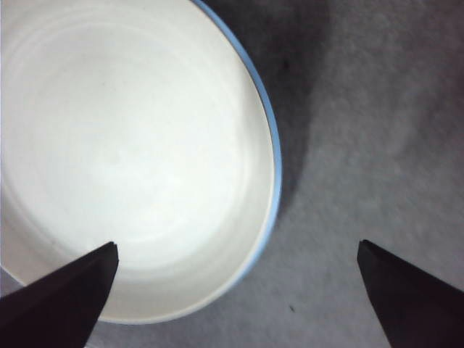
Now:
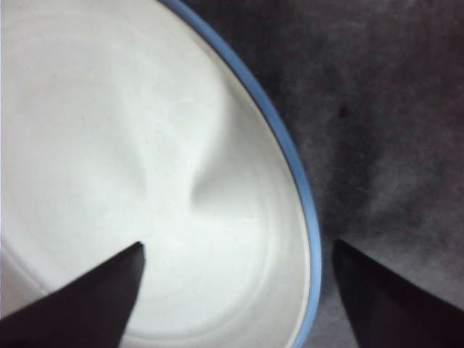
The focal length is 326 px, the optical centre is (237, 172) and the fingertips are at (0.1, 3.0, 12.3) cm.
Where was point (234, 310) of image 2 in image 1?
[221, 229]
